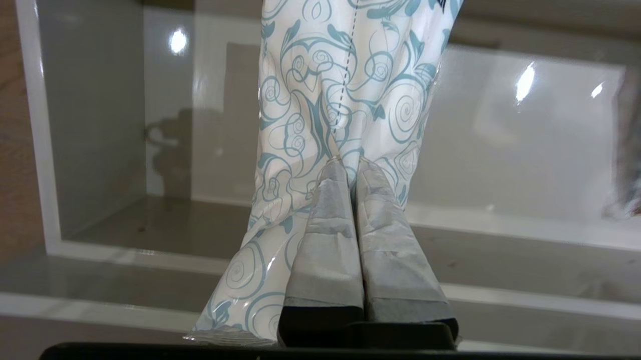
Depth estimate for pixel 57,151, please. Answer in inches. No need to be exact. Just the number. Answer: 11
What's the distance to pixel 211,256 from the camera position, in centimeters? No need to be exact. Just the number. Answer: 31
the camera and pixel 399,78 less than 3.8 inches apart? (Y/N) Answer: N
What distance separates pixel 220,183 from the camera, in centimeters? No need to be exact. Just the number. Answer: 45
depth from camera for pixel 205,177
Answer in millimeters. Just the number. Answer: 452
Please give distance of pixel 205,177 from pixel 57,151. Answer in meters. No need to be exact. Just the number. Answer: 0.18
